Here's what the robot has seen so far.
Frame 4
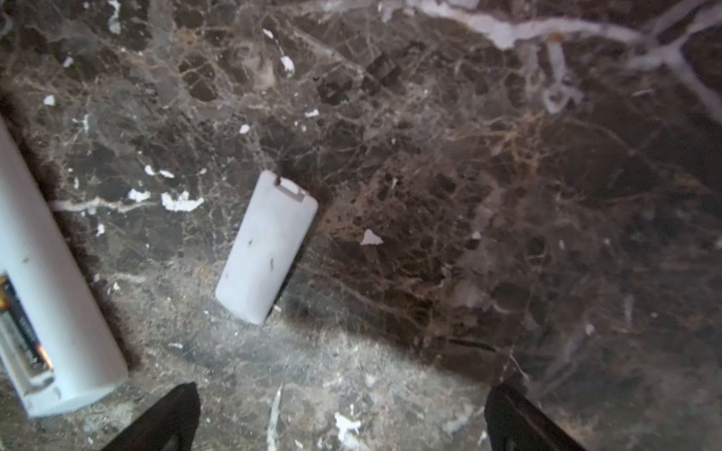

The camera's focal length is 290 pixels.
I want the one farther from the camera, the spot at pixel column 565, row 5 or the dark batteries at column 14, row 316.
the dark batteries at column 14, row 316
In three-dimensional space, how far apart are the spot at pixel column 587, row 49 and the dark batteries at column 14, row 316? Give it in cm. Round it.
25 cm
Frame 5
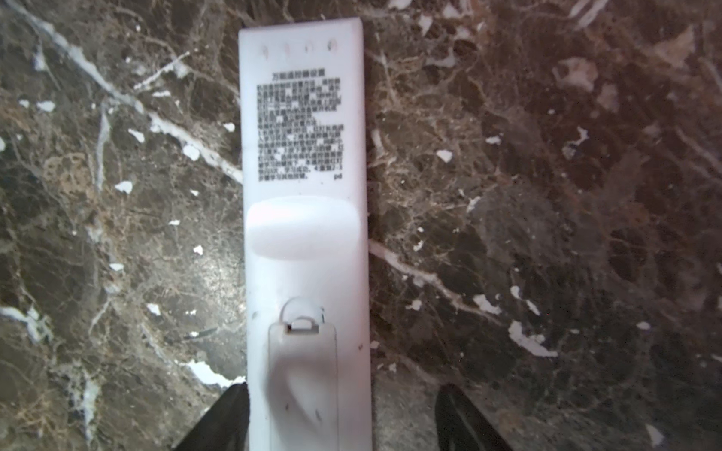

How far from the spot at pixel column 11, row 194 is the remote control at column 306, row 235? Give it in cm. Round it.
15 cm
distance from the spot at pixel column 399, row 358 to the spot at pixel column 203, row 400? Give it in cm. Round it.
9 cm
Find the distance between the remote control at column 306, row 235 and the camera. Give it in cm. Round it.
11 cm
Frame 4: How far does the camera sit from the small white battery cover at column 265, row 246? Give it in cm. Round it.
11 cm
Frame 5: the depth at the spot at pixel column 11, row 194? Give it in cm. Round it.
13 cm
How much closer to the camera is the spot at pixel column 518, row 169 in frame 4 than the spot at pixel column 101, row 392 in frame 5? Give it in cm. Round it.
2 cm
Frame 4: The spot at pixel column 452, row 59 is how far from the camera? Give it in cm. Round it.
10 cm
